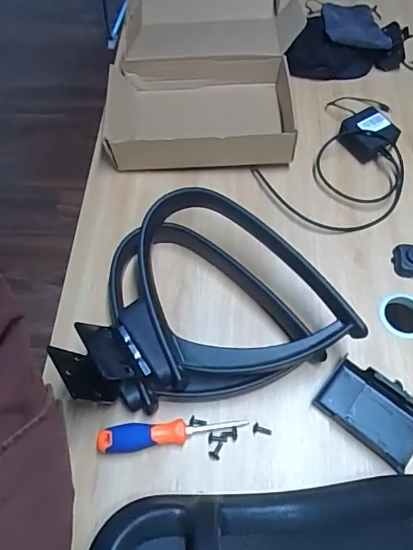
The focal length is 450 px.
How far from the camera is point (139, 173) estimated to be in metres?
0.785

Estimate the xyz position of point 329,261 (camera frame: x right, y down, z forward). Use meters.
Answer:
(0.191, -0.023, 0.702)

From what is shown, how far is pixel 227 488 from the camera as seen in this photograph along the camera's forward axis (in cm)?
55.8

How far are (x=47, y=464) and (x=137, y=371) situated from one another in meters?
0.230

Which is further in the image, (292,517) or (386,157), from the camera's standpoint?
(386,157)

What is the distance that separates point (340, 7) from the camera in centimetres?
99.2

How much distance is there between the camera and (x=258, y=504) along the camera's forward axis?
1.735ft

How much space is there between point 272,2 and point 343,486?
931mm

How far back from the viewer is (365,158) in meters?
0.777

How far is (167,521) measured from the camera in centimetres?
48.7

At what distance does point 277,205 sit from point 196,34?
1.707 feet

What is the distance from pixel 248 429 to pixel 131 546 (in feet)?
0.612

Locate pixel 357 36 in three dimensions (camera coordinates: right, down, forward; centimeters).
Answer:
(31.2, -49.1, 90.0)

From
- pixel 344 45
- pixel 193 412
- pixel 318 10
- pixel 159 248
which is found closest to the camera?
pixel 193 412

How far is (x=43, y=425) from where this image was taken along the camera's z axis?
0.340 meters

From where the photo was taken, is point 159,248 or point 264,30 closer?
point 159,248

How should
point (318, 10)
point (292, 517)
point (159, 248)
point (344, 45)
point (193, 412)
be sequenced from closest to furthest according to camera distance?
point (292, 517) < point (193, 412) < point (159, 248) < point (344, 45) < point (318, 10)

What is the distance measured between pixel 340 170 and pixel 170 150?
12.12 inches

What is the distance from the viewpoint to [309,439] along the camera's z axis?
1.905 ft

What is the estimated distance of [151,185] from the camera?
0.799m

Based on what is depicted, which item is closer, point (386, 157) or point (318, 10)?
point (386, 157)

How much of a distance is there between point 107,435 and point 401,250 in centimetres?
49.2

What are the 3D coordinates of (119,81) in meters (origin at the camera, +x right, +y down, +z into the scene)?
(-0.166, -0.370, 0.839)
